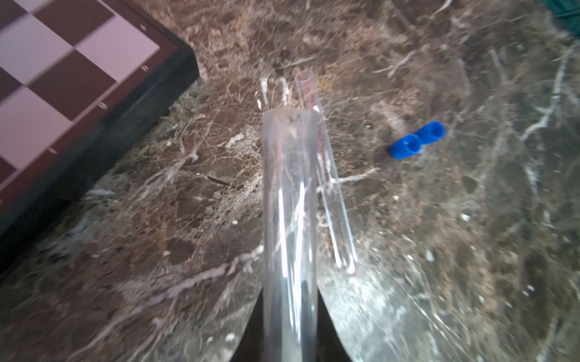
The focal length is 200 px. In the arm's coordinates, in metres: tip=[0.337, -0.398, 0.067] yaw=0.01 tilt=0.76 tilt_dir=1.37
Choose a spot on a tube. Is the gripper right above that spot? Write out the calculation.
Tube: at (339, 227)
Going straight down, the gripper lands at: (285, 290)
Offset right in the image ≈ 0.051 m
Offset up in the image ≈ 0.028 m
Image right, in the arm's axes = (cos(yaw), sin(yaw)) = (cos(0.01), sin(0.01)) = (1.000, 0.010)
Image up, in the arm's axes = (-sin(yaw), cos(yaw)) = (-0.010, 1.000)
Move = offset right * image right + offset up * image up = 0.051 * (1.000, 0.010) + 0.028 * (-0.010, 1.000) = (0.051, 0.029) m
Goal = tip + move = (0.337, -0.398) + (0.051, 0.029) = (0.388, -0.369) m
Distance to move = sqrt(0.051^2 + 0.029^2) = 0.059 m
Lined up (within 0.02 m)? 0.059 >= 0.02, so no
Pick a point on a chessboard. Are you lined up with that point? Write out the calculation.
Chessboard: at (91, 63)
Going straight down, the gripper lands at: (285, 290)
Offset right in the image ≈ -0.114 m
Offset up in the image ≈ 0.115 m
Image right, in the arm's axes = (cos(yaw), sin(yaw)) = (cos(0.01), sin(0.01)) = (1.000, 0.010)
Image up, in the arm's axes = (-sin(yaw), cos(yaw)) = (-0.010, 1.000)
Move = offset right * image right + offset up * image up = -0.114 * (1.000, 0.010) + 0.115 * (-0.010, 1.000) = (-0.115, 0.114) m
Goal = tip + move = (0.337, -0.398) + (-0.115, 0.114) = (0.222, -0.284) m
Distance to move = sqrt((-0.115)^2 + 0.114^2) = 0.162 m
Lined up (within 0.02 m)? 0.162 >= 0.02, so no
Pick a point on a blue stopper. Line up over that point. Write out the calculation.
Blue stopper: at (405, 147)
Going straight down, the gripper lands at: (285, 290)
Offset right in the image ≈ 0.103 m
Offset up in the image ≈ 0.086 m
Image right, in the arm's axes = (cos(yaw), sin(yaw)) = (cos(0.01), sin(0.01)) = (1.000, 0.010)
Image up, in the arm's axes = (-sin(yaw), cos(yaw)) = (-0.010, 1.000)
Move = offset right * image right + offset up * image up = 0.103 * (1.000, 0.010) + 0.086 * (-0.010, 1.000) = (0.102, 0.087) m
Goal = tip + move = (0.337, -0.398) + (0.102, 0.087) = (0.439, -0.311) m
Distance to move = sqrt(0.102^2 + 0.087^2) = 0.134 m
Already lined up (within 0.02 m)? 0.134 >= 0.02, so no
